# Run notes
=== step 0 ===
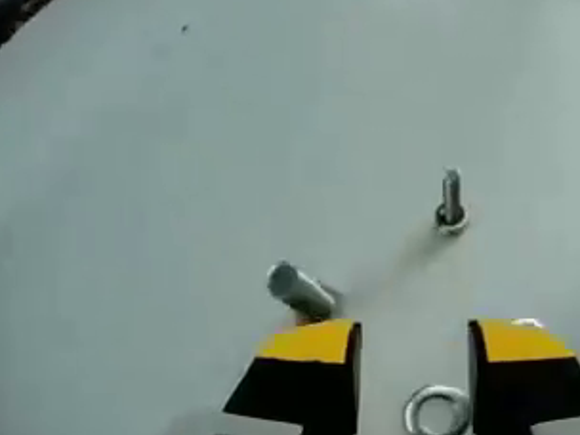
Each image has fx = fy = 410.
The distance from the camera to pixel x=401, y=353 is 22.1 cm.
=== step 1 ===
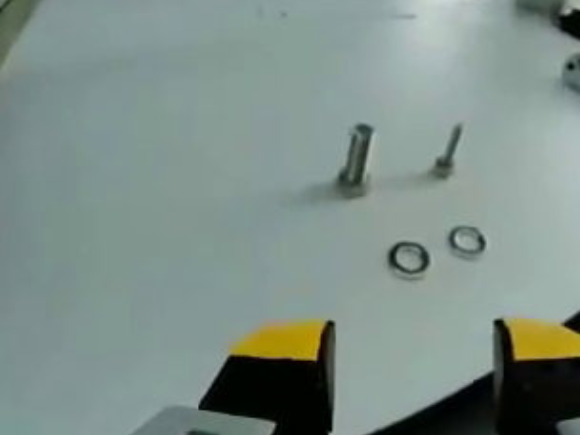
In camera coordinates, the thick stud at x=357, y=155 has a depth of 33.5 cm.
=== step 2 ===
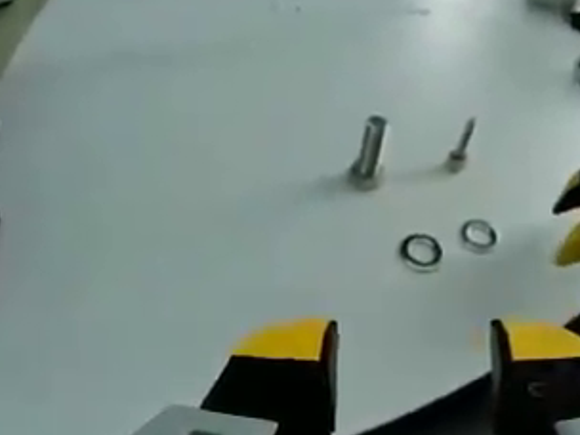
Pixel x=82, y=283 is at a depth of 29.4 cm.
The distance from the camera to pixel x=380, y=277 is 30.8 cm.
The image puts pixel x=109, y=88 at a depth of 44.9 cm.
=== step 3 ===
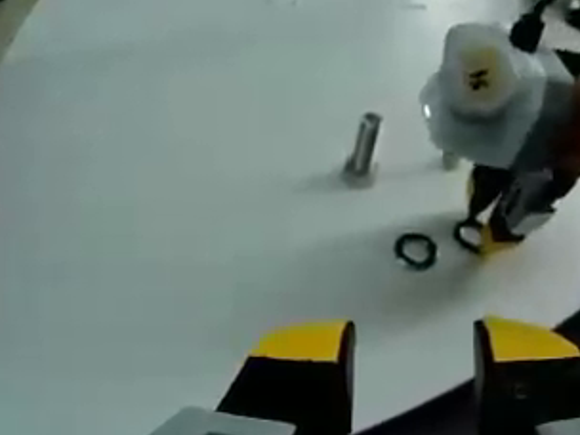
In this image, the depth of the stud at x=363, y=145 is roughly 33.3 cm.
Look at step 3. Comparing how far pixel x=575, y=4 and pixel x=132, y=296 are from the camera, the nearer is pixel x=132, y=296.
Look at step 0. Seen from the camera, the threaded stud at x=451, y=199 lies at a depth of 21.3 cm.
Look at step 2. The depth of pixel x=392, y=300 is 29.5 cm.
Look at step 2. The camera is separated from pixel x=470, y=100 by 46.4 cm.
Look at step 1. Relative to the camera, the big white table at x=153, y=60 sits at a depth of 50.4 cm.
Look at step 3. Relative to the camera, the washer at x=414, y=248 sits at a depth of 32.1 cm.
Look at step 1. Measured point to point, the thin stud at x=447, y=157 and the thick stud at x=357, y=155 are 10.6 cm apart.
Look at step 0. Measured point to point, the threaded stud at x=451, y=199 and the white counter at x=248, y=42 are 28.9 cm apart.
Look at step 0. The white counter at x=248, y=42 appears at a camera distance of 40.1 cm.
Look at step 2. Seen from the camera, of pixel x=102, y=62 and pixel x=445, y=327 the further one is pixel x=102, y=62.
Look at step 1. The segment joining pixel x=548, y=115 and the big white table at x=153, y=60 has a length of 56.3 cm.
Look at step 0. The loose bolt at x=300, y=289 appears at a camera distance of 19.2 cm.
